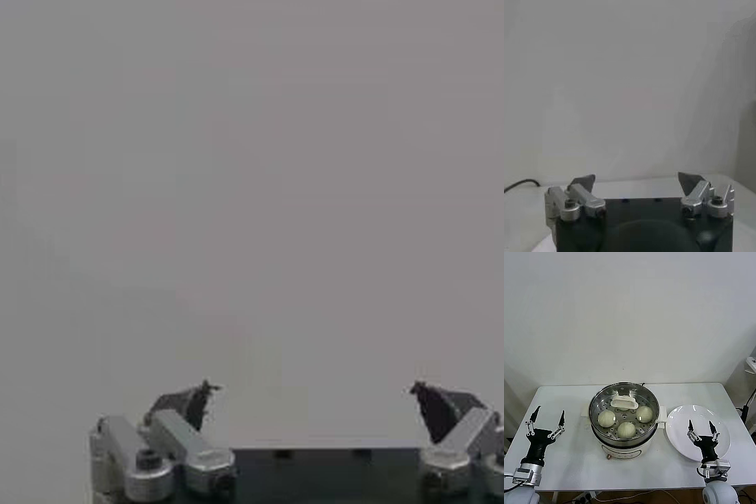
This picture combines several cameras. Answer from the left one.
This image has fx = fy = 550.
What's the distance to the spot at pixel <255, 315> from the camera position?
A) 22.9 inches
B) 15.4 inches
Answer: A)
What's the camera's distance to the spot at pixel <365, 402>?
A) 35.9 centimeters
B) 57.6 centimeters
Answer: B)
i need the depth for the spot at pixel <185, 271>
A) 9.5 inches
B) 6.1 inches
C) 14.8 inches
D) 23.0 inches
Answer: D)
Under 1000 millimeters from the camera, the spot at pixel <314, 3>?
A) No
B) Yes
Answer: B)
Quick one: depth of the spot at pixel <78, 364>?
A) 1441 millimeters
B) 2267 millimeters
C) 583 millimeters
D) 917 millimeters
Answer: C)
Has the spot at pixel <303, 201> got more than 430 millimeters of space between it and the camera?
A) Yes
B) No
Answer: A)
